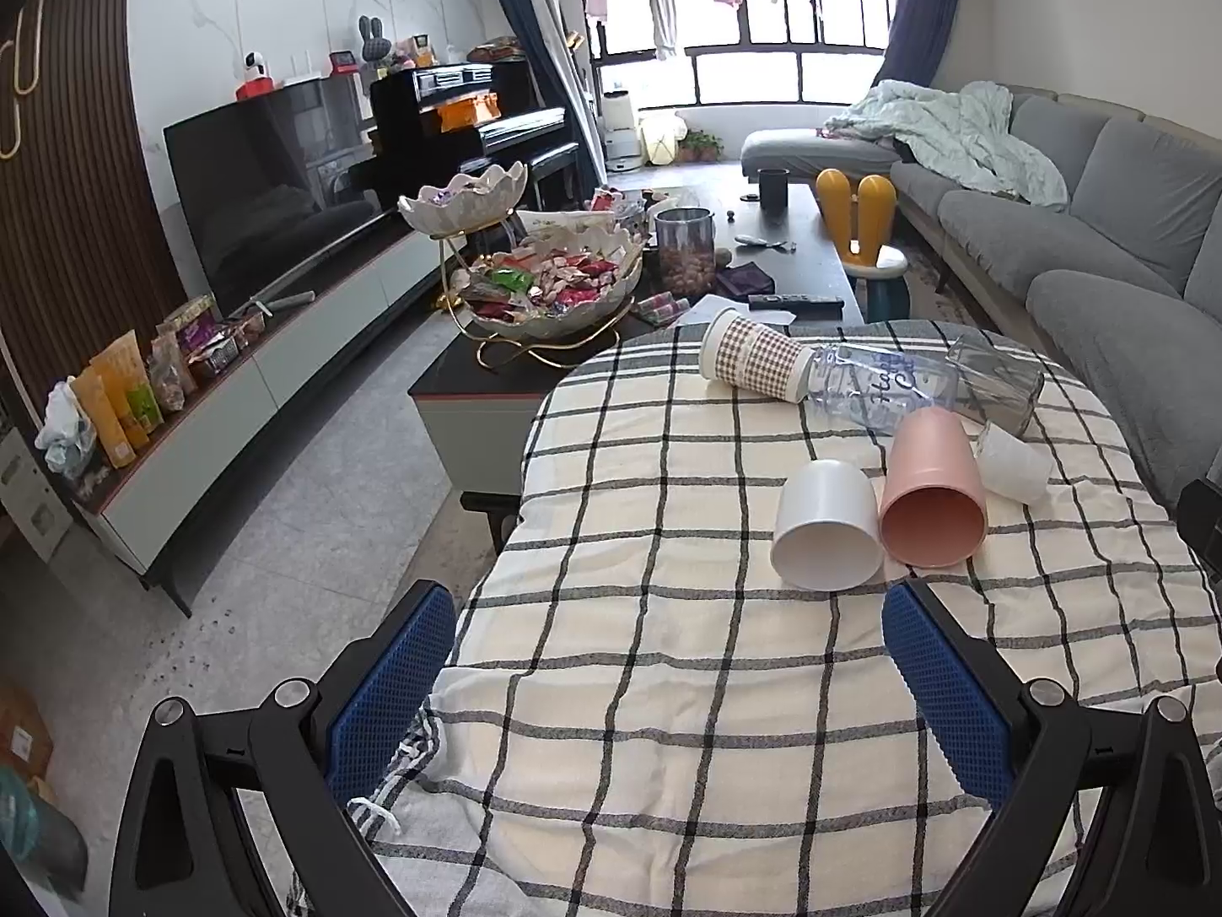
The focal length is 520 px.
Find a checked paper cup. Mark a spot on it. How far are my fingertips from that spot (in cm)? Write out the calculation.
Where the fingertips would meet: pixel (668, 573), depth ≈ 13.1 cm
Checked paper cup: pixel (754, 366), depth ≈ 44.4 cm
Ahead = object depth - fingertip depth = 44.4 - 13.1 = 31.3 cm
Right of the fingertips ≈ 7.4 cm
Down from the fingertips ≈ -9.7 cm
Distance = sqrt(ahead^2 + right^2 + down^2) = sqrt(31.3^2 + 7.4^2 + (-9.7)^2) = 33.6 cm
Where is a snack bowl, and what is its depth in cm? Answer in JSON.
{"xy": [548, 286], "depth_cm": 73.0}
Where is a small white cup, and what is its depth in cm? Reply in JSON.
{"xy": [1012, 461], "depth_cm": 32.4}
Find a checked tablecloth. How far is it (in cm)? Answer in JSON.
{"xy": [675, 708], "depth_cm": 26.0}
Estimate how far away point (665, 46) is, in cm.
338.0
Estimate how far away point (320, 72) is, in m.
1.320
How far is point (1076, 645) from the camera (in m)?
0.240
